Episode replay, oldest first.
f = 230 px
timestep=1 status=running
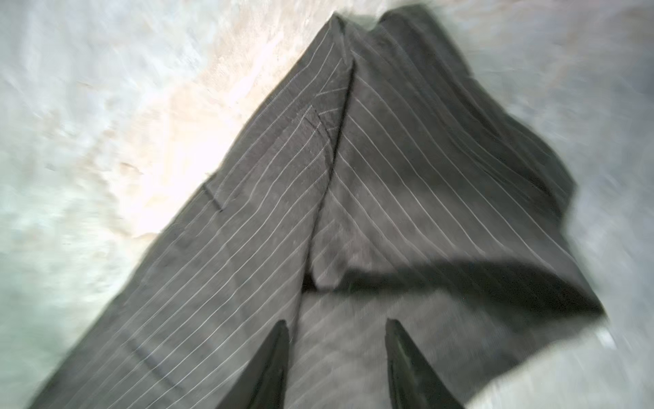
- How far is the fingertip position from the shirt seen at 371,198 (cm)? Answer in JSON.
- {"estimate_cm": 10.0}
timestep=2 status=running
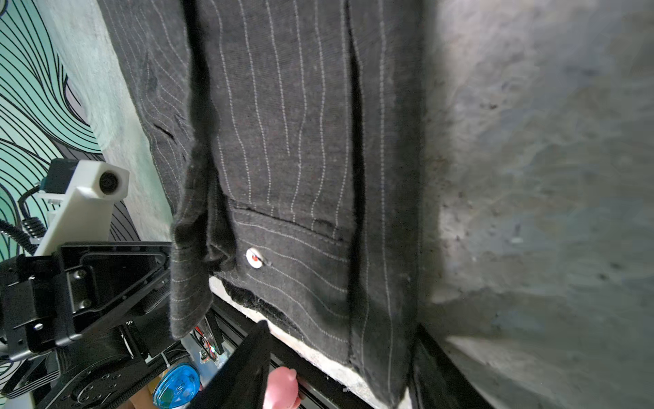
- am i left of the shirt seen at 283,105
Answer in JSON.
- {"estimate": false}
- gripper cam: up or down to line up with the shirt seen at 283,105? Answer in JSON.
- {"estimate": "up"}
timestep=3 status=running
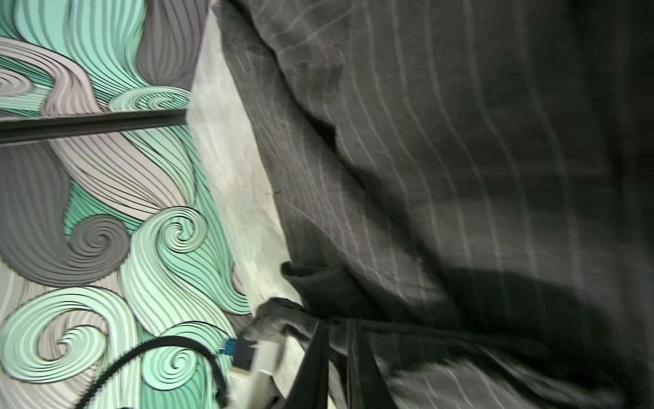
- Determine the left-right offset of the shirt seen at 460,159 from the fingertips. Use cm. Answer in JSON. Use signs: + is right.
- {"right_cm": 4.7}
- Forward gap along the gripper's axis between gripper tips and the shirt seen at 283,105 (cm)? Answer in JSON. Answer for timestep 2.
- {"estimate_cm": 2.2}
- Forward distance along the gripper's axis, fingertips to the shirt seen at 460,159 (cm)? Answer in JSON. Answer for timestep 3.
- {"estimate_cm": 2.0}
